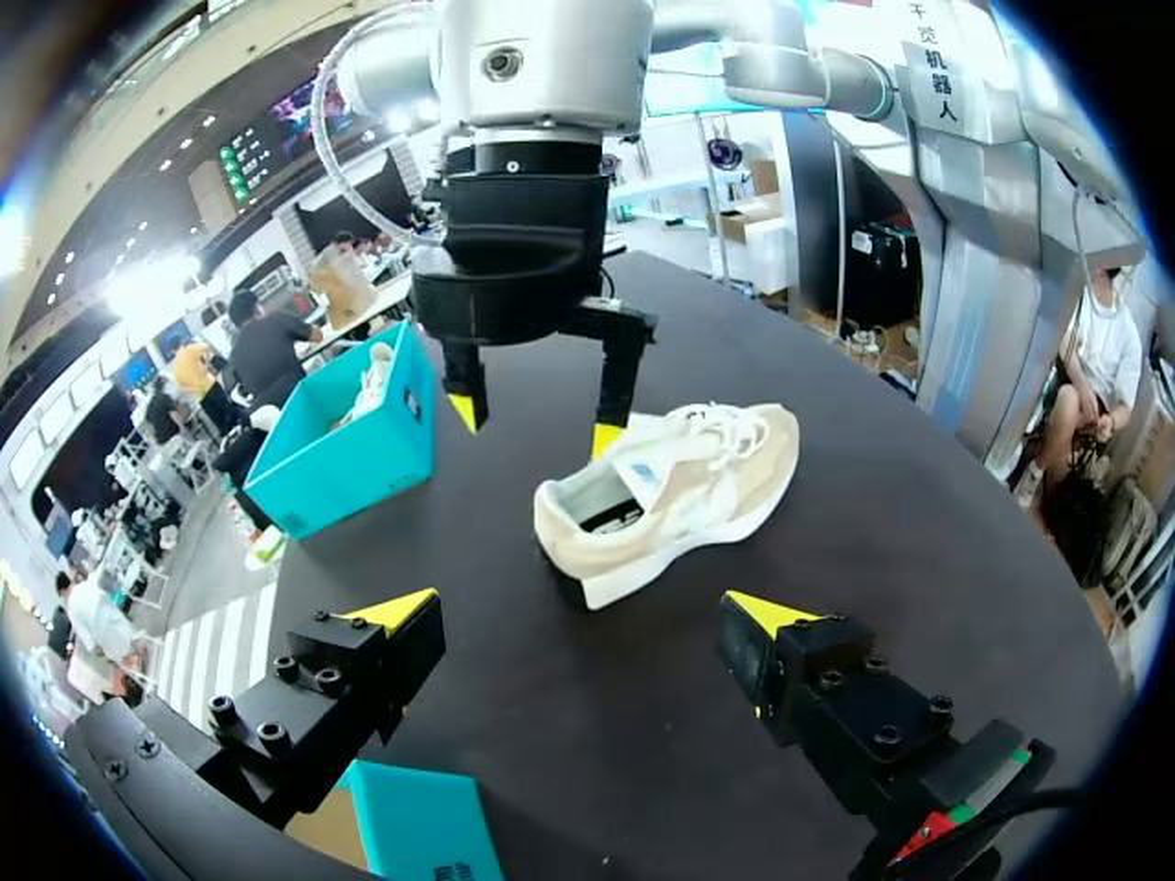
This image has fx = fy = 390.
Question: Compute the depth of the shoebox near (320, 468) in camera coordinates. (in cm) No need to be exact.
Answer: 46

Question: Compute the depth of the shoe near (687, 481) in camera coordinates. (in cm) No need to be exact.
Answer: 29

Question: Teleop here, how wide is the shoe near (687, 481) so I can set the jaws (cm)? No need to be exact.
Answer: 12

